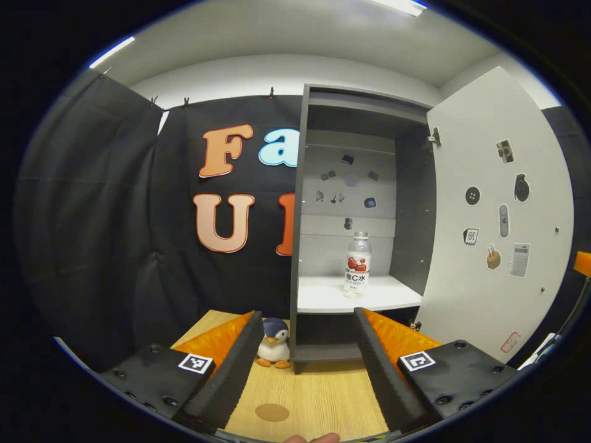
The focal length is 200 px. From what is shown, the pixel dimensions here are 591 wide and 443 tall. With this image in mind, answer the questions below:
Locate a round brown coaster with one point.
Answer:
(272,411)

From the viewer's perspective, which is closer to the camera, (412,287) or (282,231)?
(412,287)

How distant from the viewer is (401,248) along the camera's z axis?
2.001 ft

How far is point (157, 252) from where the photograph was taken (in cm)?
84.5

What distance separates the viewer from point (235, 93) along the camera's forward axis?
0.916 m

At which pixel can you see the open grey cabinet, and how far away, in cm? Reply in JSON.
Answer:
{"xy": [299, 215], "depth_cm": 40.3}

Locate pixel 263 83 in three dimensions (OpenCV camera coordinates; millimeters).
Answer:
(-211, -952, 911)

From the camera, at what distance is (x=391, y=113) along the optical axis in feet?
1.357

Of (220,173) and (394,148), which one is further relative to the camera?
(220,173)

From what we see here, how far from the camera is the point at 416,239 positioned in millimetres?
517

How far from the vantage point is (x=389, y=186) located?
0.681 m

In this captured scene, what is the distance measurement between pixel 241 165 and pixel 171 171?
414 millimetres

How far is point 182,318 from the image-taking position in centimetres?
88.2

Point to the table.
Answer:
(318, 394)

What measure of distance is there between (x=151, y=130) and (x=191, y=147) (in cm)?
33.8

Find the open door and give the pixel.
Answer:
(497, 234)

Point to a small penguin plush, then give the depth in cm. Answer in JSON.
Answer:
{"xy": [274, 345], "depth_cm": 50.8}

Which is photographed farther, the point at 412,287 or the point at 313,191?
the point at 313,191

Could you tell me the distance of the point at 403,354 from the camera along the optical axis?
0.069 m

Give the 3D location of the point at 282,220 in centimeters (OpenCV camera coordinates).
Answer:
(-5.6, -0.5, 87.4)

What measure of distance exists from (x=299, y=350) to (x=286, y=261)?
0.470m

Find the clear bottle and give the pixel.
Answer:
(357,264)

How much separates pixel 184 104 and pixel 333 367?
170.4cm
